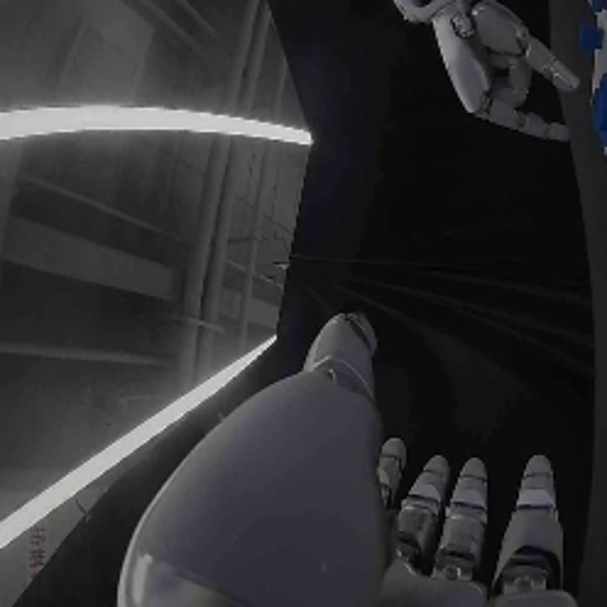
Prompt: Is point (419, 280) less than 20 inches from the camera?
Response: No.

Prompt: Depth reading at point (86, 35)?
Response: 80.5 inches from the camera.

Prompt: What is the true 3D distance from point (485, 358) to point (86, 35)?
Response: Just about 122.4 inches.

